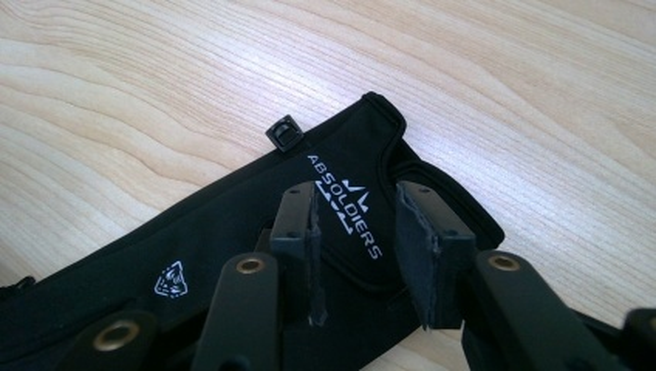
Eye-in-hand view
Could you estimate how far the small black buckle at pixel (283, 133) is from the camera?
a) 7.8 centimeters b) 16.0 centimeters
b

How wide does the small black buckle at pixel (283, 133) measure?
1.4 centimeters.

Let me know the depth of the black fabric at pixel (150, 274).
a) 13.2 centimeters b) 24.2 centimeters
a

